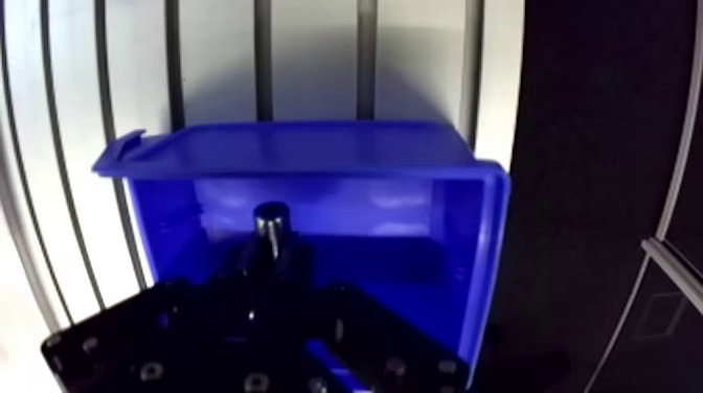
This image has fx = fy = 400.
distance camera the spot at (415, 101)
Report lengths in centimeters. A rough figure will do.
18 centimeters

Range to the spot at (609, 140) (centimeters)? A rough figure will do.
105 centimeters

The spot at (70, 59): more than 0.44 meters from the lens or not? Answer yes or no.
no

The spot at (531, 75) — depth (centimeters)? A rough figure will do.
99 centimeters

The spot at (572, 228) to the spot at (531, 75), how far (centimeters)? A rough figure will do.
53 centimeters

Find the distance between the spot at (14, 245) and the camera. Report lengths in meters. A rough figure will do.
0.24 meters

